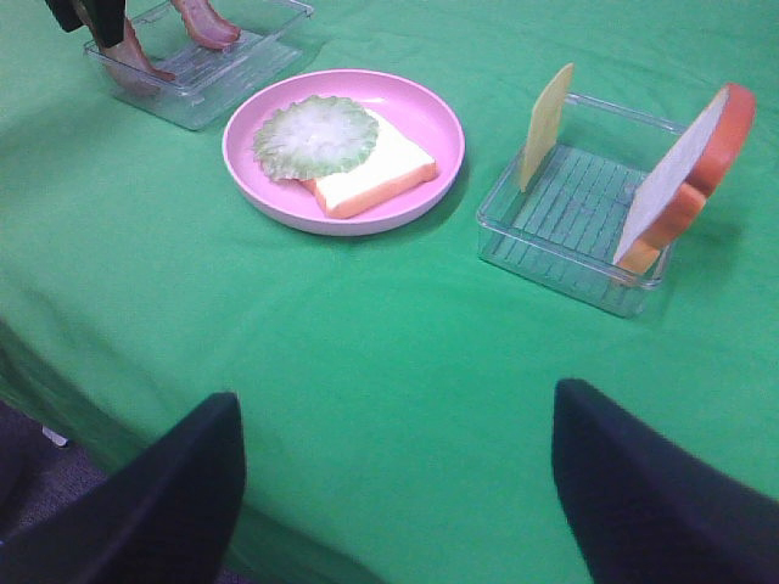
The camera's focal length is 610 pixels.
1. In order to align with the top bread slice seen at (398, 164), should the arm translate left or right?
Pretty sure it's right.
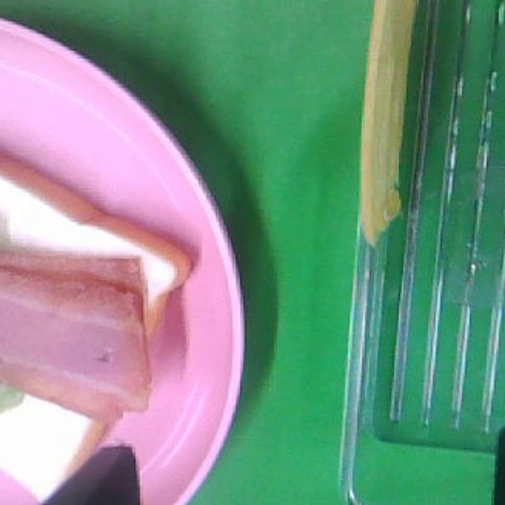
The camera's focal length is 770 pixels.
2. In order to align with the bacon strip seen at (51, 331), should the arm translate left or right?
Pretty sure it's left.
